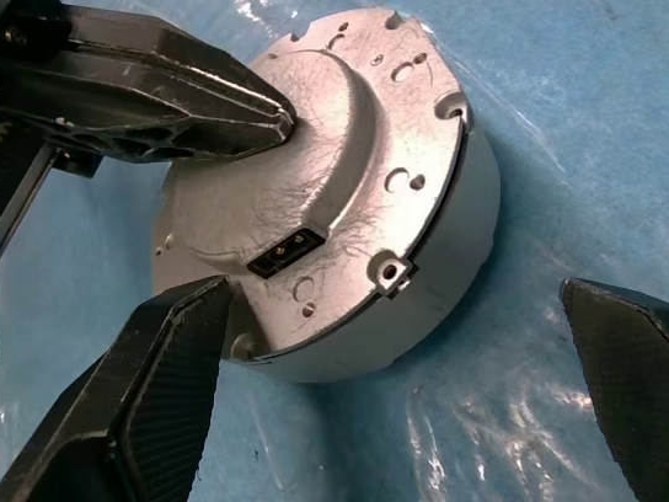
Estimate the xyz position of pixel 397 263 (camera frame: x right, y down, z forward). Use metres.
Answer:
(0.012, 0.002, 0.089)

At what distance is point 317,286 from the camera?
96 millimetres

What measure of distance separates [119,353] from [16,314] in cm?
21.5

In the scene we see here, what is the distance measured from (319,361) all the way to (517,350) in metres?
0.046

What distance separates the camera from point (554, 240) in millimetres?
115

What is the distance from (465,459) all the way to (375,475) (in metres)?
0.023

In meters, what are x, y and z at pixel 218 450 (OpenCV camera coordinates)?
(-0.034, 0.059, 0.143)

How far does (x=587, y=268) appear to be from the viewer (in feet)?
0.358

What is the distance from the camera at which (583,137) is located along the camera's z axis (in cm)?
12.2

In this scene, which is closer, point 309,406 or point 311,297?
point 311,297

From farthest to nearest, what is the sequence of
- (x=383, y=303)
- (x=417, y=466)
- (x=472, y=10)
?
(x=472, y=10) → (x=417, y=466) → (x=383, y=303)

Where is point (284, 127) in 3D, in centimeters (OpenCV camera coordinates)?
(-1.0, -2.6, 10.2)

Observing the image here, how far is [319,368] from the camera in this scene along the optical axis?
10.6 centimetres

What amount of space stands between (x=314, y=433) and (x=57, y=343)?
0.464ft

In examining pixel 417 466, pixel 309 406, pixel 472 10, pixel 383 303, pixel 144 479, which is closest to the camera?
pixel 144 479

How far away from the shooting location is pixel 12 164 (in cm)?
12.8

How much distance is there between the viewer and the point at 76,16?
11.4 cm

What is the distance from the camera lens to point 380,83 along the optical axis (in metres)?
0.107

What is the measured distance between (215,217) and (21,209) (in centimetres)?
6.2

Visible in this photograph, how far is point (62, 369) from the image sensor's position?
0.662 ft

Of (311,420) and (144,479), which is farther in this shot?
(311,420)

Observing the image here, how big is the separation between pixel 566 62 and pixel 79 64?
0.124 metres

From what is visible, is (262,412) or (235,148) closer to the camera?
(235,148)
